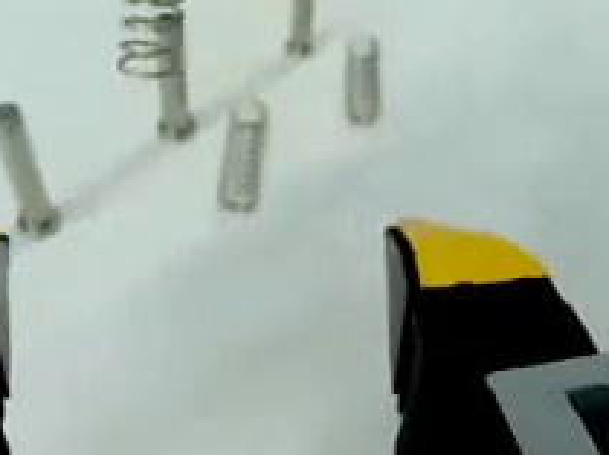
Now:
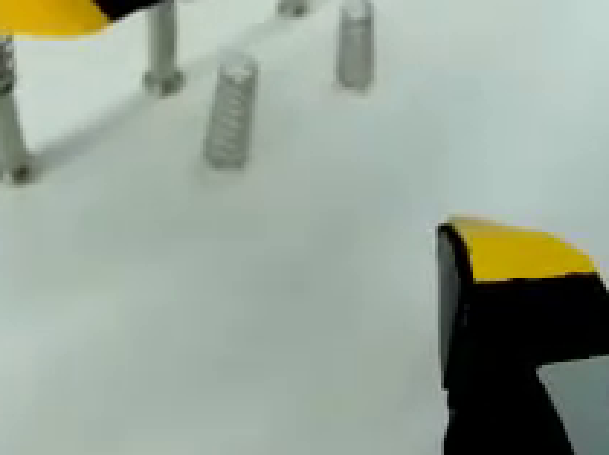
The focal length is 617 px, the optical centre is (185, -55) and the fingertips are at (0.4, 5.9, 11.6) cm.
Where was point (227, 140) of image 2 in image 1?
[240, 182]
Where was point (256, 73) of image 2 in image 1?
[266, 115]
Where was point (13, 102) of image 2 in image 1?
[33, 163]
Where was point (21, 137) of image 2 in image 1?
[44, 192]
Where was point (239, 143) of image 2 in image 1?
[252, 184]
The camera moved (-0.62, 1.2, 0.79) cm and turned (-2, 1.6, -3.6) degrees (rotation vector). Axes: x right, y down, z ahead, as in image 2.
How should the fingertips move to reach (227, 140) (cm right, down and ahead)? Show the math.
Match in image 1: (240, 182)
Lens distortion: too large to triangulate
Depth ≈ 21.8 cm
Right of the camera ≈ 1.5 cm
Down from the camera ≈ 7.1 cm
Offset = (right, down, depth) − fingertips = (1.5, 7.1, 21.8) − (0.4, 5.9, 11.6) = (1.1, 1.2, 10.2) cm
Between the fingers? no
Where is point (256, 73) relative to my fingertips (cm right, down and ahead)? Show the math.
Match in image 1: (266, 115)
Lens distortion: too large to triangulate
Depth ≈ 25.1 cm
Right of the camera = (x − centre x) × depth ÷ focal length = (256 − 185) × 25.1 ÷ 617 = 2.9 cm
Down from the camera = (y − centre y) × depth ÷ focal length = (73 − (-55)) × 25.1 ÷ 617 = 5.2 cm
Offset = (right, down, depth) − fingertips = (2.9, 5.2, 25.1) − (0.4, 5.9, 11.6) = (2.5, -0.7, 13.5) cm
Between the fingers? no
